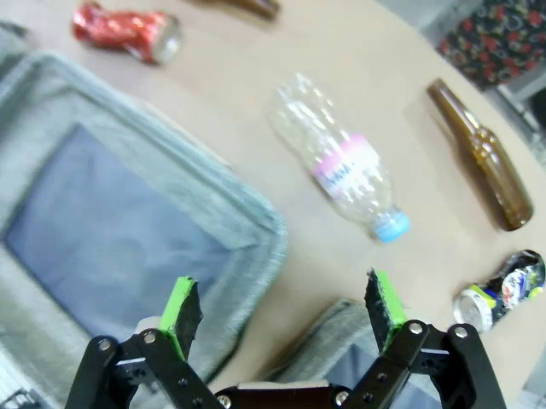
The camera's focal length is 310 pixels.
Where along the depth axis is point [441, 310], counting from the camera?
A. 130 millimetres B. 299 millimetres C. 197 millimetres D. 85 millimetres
B.

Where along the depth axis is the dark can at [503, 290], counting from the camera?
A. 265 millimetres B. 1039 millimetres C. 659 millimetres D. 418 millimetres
A.

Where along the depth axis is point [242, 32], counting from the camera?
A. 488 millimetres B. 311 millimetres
B.

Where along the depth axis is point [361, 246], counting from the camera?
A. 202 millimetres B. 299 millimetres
B.

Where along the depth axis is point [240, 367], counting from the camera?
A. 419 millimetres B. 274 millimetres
B.

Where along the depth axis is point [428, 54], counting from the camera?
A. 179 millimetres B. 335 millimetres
B.

